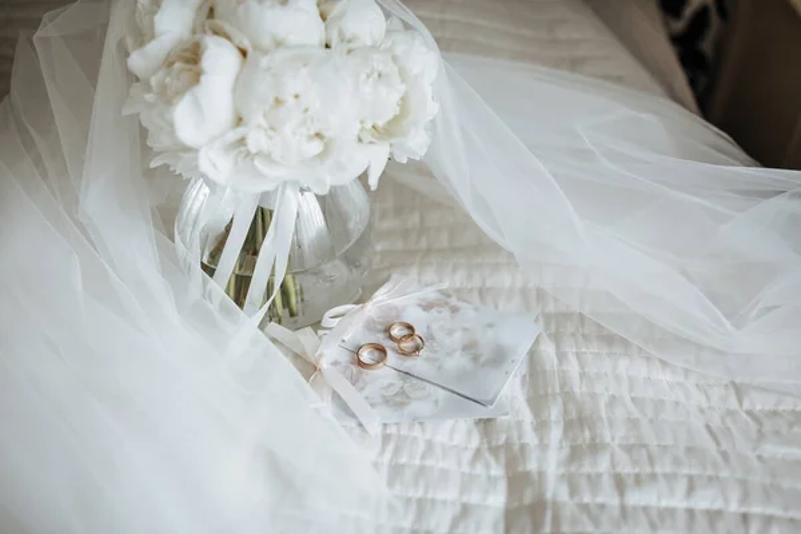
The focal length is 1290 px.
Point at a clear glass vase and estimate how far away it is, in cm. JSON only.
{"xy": [310, 254], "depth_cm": 90.9}
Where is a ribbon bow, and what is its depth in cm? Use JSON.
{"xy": [378, 298], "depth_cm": 93.5}
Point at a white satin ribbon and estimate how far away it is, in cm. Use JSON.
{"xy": [274, 251], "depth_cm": 84.7}
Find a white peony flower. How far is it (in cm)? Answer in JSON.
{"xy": [290, 124], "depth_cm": 75.0}
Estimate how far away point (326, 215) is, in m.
0.925
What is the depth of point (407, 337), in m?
0.905
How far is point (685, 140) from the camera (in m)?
1.056
